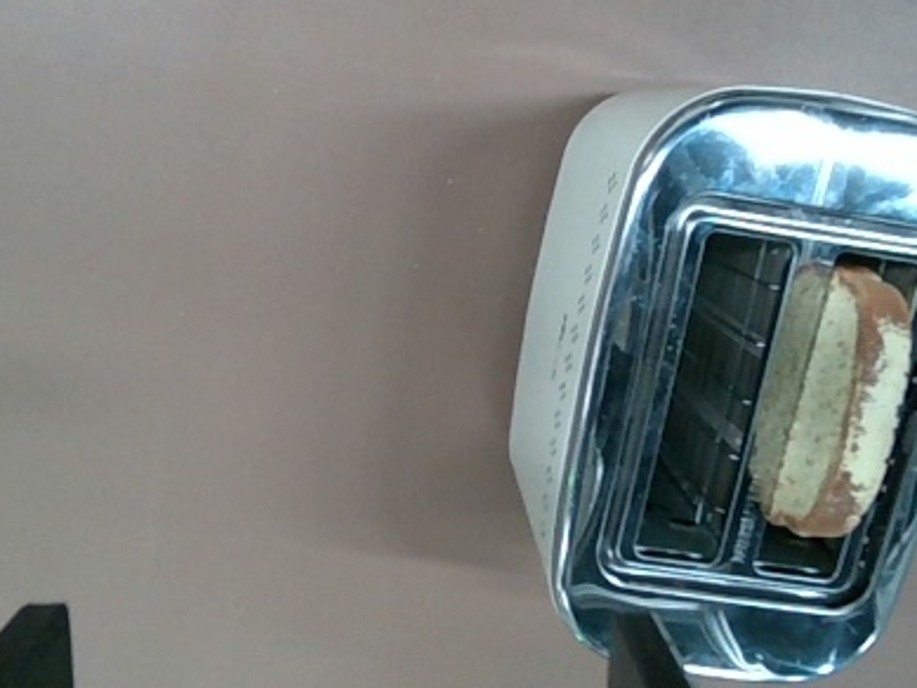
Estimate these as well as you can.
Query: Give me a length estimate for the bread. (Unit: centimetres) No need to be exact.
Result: 11
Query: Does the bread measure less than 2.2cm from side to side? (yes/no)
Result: no
